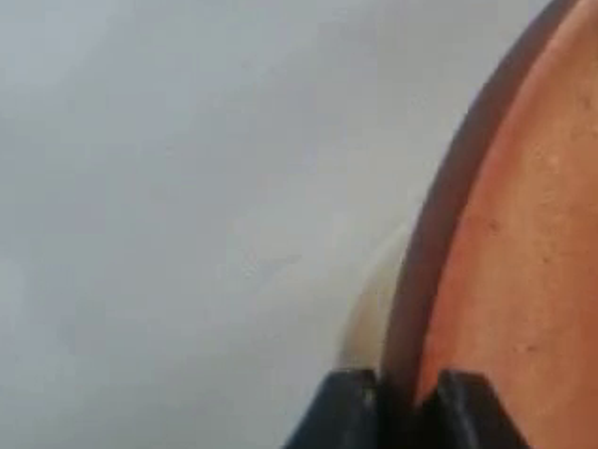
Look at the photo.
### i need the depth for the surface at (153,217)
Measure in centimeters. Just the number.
21.0

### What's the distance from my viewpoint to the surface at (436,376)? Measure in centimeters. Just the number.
11.1

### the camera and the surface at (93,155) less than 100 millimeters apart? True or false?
False.

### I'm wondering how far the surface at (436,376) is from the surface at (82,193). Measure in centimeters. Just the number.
10.9

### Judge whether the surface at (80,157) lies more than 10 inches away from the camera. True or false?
False.

